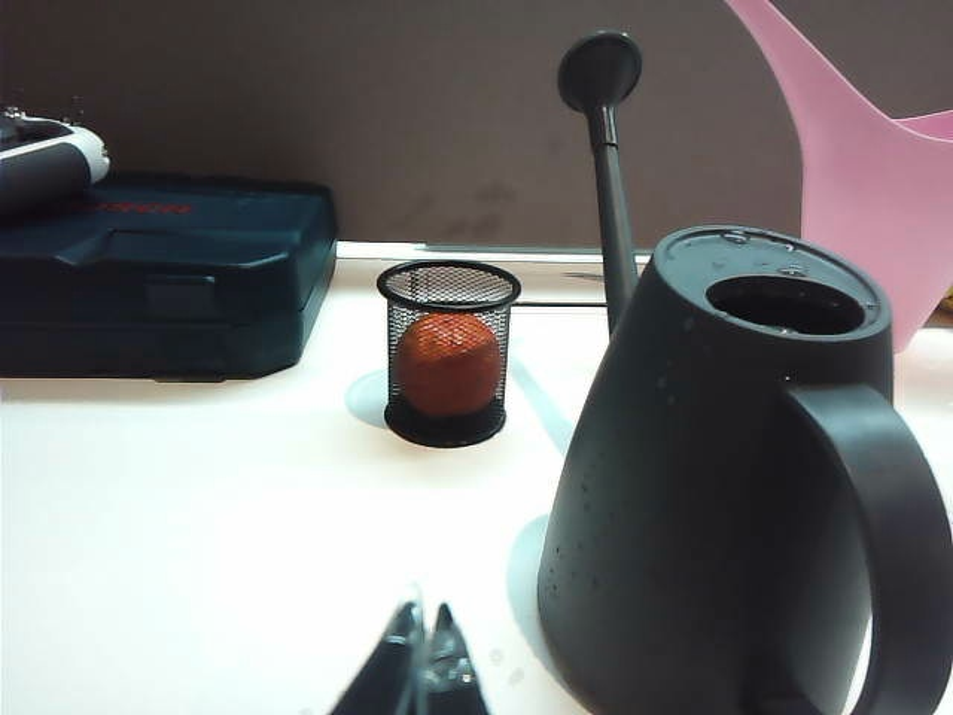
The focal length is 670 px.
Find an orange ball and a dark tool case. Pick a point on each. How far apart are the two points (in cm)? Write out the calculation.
Orange ball: pixel (448, 364), depth: about 41.3 cm
Dark tool case: pixel (146, 276), depth: about 46.4 cm
Difference across the image: about 21.7 cm
Depth difference = 46.4 - 41.3 = 5.1 cm
Total distance = sqrt(difference across the image^2 + depth difference^2) = sqrt(21.7^2 + 5.1^2) = 22.3 cm
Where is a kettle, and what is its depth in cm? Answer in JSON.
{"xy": [749, 505], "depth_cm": 21.4}
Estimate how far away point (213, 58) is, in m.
0.646
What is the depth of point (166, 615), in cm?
30.9
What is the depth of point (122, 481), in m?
0.394
